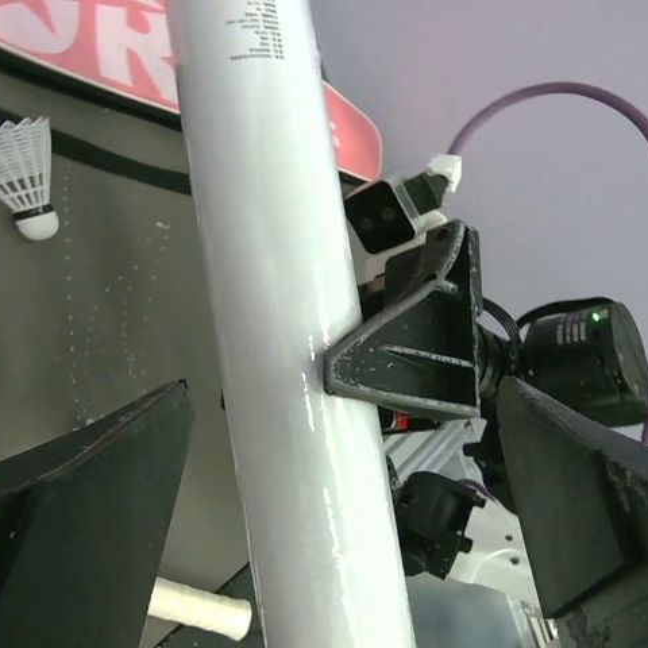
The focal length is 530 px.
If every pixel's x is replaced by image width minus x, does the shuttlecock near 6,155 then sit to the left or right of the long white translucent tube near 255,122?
Right.
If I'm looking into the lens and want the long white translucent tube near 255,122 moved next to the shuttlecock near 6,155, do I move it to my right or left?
Right.
